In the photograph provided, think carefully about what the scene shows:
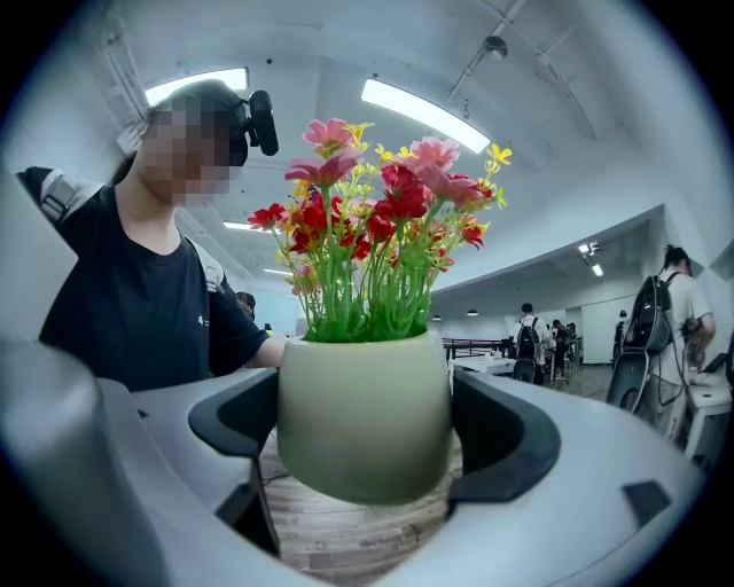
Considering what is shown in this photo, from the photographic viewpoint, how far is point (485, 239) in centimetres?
248.2

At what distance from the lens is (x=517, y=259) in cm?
193.3

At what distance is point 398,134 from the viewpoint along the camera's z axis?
5.677ft
